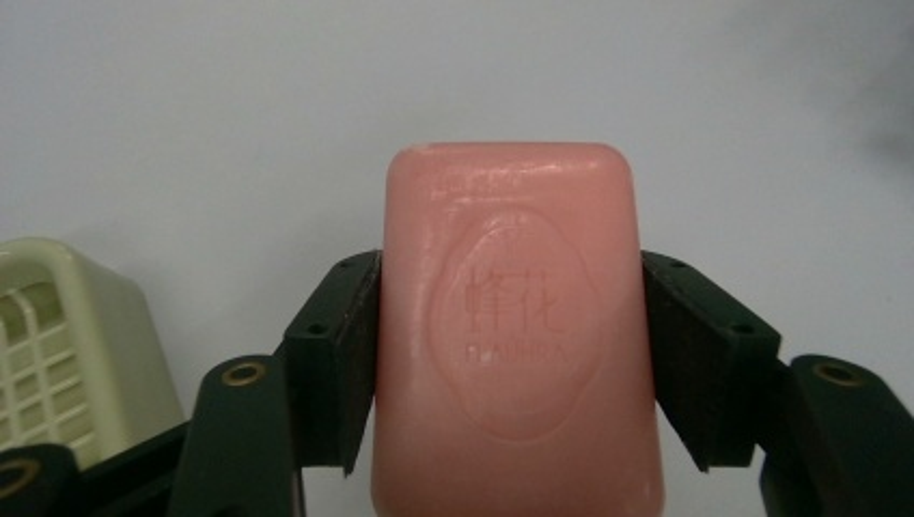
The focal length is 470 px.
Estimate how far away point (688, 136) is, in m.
0.204
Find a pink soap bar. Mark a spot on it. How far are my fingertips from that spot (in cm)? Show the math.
Where the fingertips would meet: at (497, 289), depth: about 11.4 cm
Pink soap bar: at (516, 423), depth: about 7.0 cm
Forward = object depth - fingertip depth = 7.0 - 11.4 = -4.4 cm
Right of the fingertips: about -0.1 cm
Down from the fingertips: about 1.7 cm
Straight-line distance = sqrt(forward^2 + right^2 + down^2) = sqrt((-4.4)^2 + (-0.1)^2 + 1.7^2) = 4.7 cm
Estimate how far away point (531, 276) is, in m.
0.075
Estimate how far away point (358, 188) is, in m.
0.191
